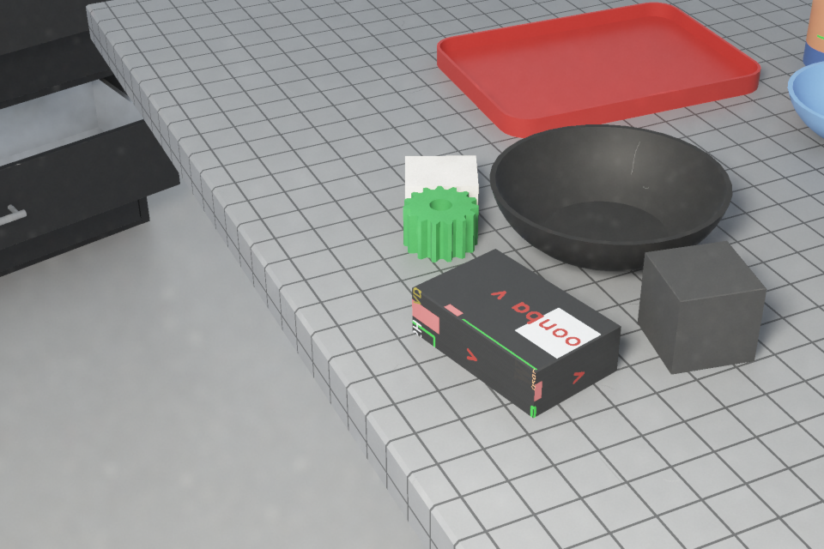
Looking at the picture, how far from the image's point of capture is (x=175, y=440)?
1.918m

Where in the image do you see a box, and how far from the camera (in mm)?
(516, 331), 608 mm

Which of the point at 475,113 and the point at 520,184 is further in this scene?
the point at 475,113

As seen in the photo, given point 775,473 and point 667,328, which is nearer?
point 775,473

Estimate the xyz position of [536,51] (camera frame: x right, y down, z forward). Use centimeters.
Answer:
(8.6, -15.4, 91.9)

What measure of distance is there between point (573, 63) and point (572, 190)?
0.591ft

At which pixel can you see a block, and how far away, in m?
(700,306), 0.606 m

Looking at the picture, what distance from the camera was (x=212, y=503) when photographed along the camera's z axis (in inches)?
71.22

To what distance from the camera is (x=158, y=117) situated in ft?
2.827

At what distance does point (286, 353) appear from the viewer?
2.087 m

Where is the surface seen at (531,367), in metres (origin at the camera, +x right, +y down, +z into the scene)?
(0.053, 0.041, 0.586)

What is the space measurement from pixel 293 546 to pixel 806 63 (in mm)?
1063

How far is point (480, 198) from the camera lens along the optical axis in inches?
29.96

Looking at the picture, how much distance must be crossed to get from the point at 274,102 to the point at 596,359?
13.49 inches

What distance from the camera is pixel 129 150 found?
2.103 meters

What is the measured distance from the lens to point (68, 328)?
7.041ft

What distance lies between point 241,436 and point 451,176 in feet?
4.104

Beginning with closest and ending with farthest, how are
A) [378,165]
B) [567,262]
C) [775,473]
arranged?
[775,473] → [567,262] → [378,165]

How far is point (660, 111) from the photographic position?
849 millimetres
